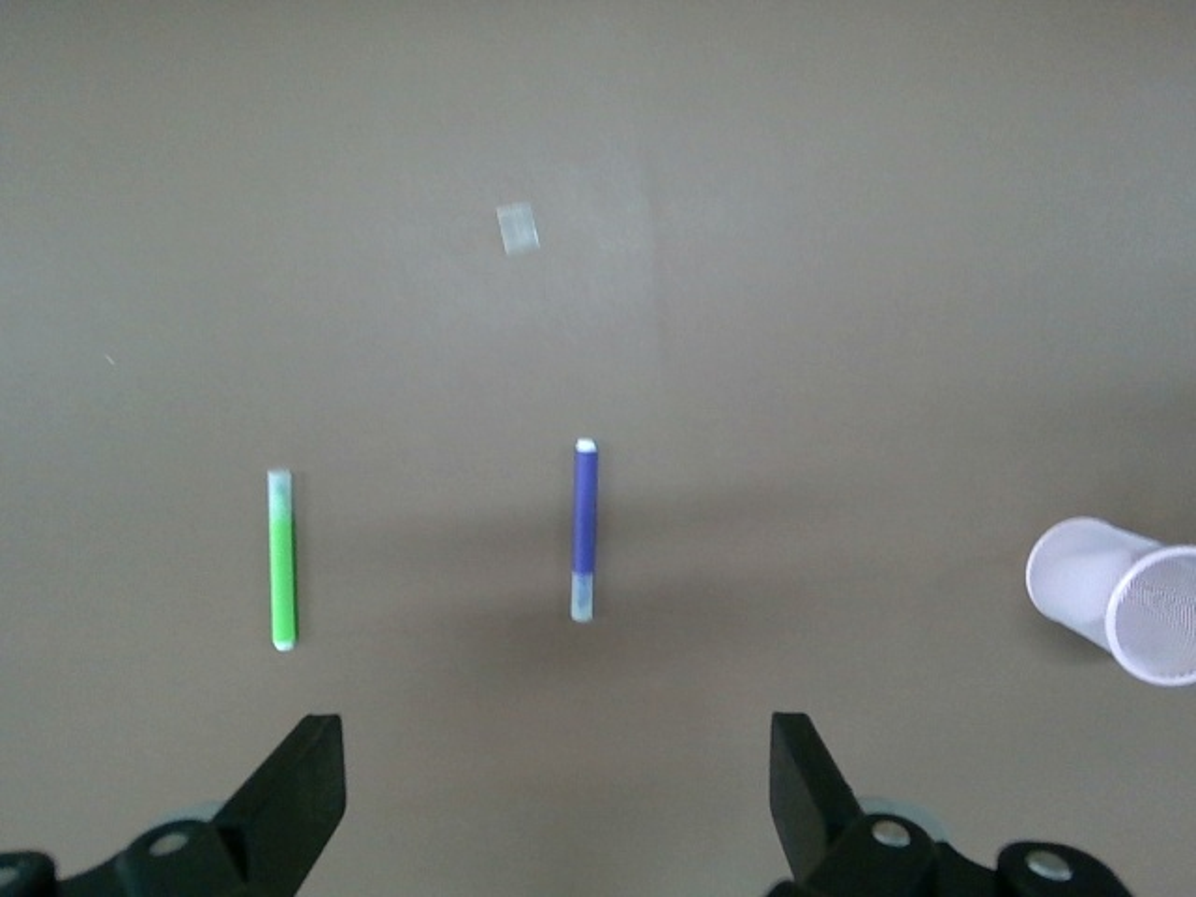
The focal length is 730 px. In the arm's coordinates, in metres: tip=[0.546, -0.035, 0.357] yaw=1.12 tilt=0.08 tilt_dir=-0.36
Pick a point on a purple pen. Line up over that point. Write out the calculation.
Purple pen: pixel (587, 449)
Where the gripper would land: (585, 461)
Error right in the image ≈ 0.001 m
Error up in the image ≈ 0.009 m
Image right, in the arm's axes = (cos(yaw), sin(yaw)) = (cos(1.12), sin(1.12)) = (0.436, 0.900)
Image up, in the arm's axes = (-sin(yaw), cos(yaw)) = (-0.900, 0.436)
Move = error right × image right + error up × image up = 0.001 × (0.436, 0.900) + 0.009 × (-0.900, 0.436) = (-0.008, 0.005) m
Target = tip + move = (0.546, -0.035) + (-0.008, 0.005) = (0.538, -0.030) m
Length of the move = √((-0.008)² + 0.005²) = 0.009 m
Lined up before moving (within 0.02 m)? 0.009 < 0.02, so yes
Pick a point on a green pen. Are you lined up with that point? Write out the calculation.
Green pen: pixel (275, 477)
Where the gripper would land: (585, 461)
Error right in the image ≈ -0.224 m
Error up in the image ≈ -0.006 m
Image right, in the arm's axes = (cos(yaw), sin(yaw)) = (cos(1.12), sin(1.12)) = (0.436, 0.900)
Image up, in the arm's axes = (-sin(yaw), cos(yaw)) = (-0.900, 0.436)
Move = error right × image right + error up × image up = -0.224 × (0.436, 0.900) + (-0.006) × (-0.900, 0.436) = (-0.092, -0.204) m
Target = tip + move = (0.546, -0.035) + (-0.092, -0.204) = (0.454, -0.239) m
Length of the move = √((-0.092)² + (-0.204)²) = 0.224 m
Lined up (within 0.02 m)? 0.224 ≥ 0.02, so no
